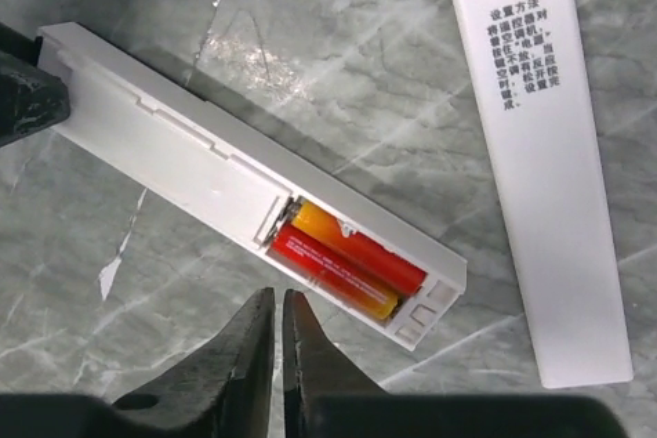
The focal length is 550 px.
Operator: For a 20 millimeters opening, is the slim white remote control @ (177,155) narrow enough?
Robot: no
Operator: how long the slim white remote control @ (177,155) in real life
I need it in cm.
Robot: 14.5
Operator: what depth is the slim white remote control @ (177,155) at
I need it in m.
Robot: 0.164
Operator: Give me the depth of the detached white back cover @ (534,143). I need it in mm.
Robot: 156
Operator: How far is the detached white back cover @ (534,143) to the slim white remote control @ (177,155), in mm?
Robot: 105
